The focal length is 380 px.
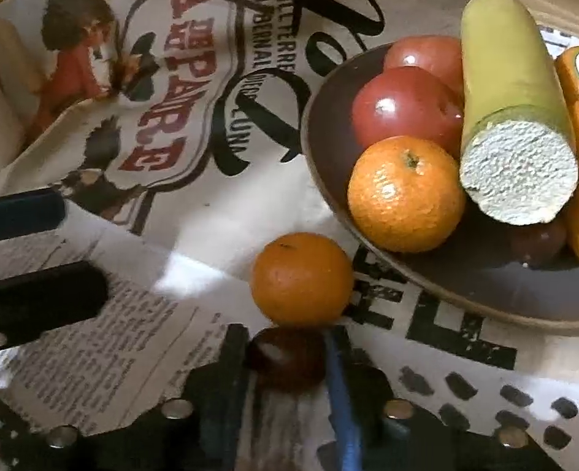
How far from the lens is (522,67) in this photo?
90mm

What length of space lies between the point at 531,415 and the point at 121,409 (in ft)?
0.456

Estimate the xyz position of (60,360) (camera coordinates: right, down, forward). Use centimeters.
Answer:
(-9.2, 5.0, 12.7)

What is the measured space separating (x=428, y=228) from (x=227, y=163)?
12.0 centimetres

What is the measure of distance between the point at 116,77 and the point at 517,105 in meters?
0.274

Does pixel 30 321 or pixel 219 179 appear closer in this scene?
pixel 30 321

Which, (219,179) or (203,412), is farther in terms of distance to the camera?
(219,179)

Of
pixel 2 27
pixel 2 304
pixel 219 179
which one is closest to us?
pixel 2 304

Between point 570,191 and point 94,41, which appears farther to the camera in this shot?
point 94,41

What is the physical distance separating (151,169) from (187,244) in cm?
6.5

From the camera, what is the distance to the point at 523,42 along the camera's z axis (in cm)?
9.9

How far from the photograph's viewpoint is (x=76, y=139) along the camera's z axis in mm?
232

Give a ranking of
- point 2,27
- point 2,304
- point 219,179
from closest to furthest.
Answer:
point 2,304 → point 219,179 → point 2,27

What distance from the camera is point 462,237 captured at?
0.129 m

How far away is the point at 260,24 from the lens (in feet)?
0.727

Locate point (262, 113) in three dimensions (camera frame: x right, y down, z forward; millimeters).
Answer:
(-15, -69, 205)

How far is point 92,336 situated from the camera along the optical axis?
5.32 inches

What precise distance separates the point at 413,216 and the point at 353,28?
195 mm

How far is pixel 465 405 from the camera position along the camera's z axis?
0.103 metres

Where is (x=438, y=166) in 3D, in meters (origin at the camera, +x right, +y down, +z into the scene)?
(0.042, -0.020, 0.101)

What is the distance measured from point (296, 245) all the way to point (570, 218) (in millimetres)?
93

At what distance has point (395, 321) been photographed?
0.126 meters

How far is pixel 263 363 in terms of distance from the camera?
0.113 m
